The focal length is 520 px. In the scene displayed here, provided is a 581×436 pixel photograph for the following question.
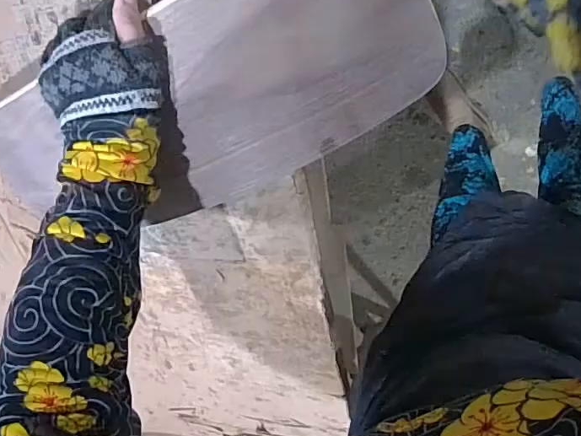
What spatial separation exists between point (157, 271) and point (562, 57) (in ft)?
1.584

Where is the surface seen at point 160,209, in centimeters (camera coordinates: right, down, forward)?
(-12.1, -0.6, 47.3)

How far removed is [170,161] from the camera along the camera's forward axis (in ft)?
1.419

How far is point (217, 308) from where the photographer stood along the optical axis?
0.611 meters

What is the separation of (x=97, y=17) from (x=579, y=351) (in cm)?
51.1

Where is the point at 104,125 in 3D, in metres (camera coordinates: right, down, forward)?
(-0.138, -0.065, 0.363)

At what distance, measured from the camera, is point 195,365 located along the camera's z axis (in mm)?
709

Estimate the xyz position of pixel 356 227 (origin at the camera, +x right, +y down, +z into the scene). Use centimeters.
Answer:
(18.6, 2.9, 147.3)

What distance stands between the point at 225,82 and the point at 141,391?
0.628 m

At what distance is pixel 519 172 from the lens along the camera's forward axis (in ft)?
3.954

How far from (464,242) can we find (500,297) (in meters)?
0.198

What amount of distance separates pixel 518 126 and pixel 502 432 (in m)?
1.064

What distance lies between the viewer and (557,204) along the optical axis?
722mm

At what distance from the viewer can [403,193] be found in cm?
138.1

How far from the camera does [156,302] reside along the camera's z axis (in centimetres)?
64.4

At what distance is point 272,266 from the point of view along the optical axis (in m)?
0.534

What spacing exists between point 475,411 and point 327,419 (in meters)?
0.444

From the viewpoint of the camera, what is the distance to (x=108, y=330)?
1.165 feet
